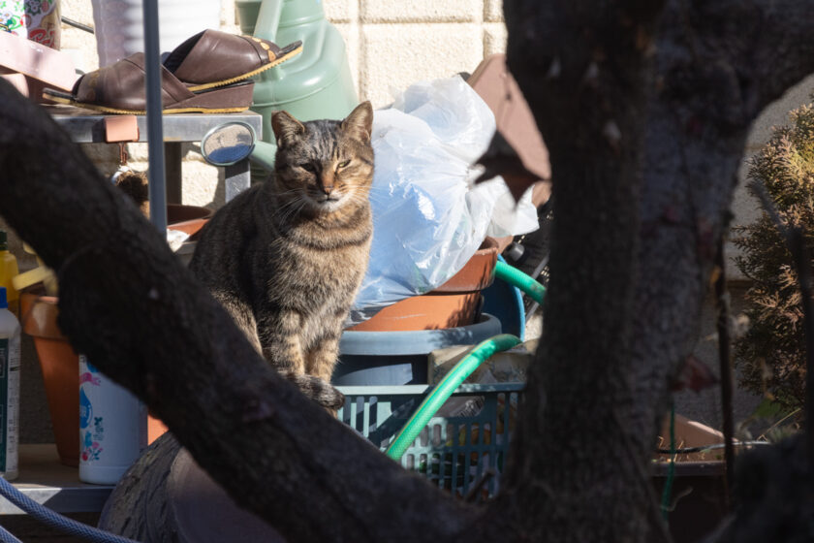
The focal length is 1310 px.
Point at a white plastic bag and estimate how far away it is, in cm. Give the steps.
Location: (429, 193)
Edge pixels: (402, 298), (456, 77)
Apparent size = √((456 - 402)² + (298 - 77)²) = 228 px
Real size ≈ 31.4 cm
Distance = focal length × real size / apparent size = 1310 × 31.4 / 228 = 180.4 cm
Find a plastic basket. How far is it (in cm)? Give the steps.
Location: (442, 435)
Edge pixels: (339, 410), (508, 443)
Apparent size = √((508 - 339)² + (443 - 410)²) = 172 px
Real size ≈ 20.3 cm
Distance = focal length × real size / apparent size = 1310 × 20.3 / 172 = 154.6 cm
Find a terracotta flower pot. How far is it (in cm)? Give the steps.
Location: (61, 374)
Edge pixels: (26, 289), (78, 463)
Apparent size = √((78 - 26)² + (463 - 289)²) = 182 px
Real size ≈ 22.7 cm
Distance = focal length × real size / apparent size = 1310 × 22.7 / 182 = 163.4 cm
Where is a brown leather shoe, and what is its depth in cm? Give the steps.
Location: (132, 91)
Edge pixels: (46, 89), (250, 97)
Apparent size = √((250 - 46)² + (97 - 89)²) = 204 px
Real size ≈ 25.1 cm
Distance = focal length × real size / apparent size = 1310 × 25.1 / 204 = 161.2 cm
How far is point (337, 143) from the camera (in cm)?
176.6
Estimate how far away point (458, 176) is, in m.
1.81
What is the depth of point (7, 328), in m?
1.54
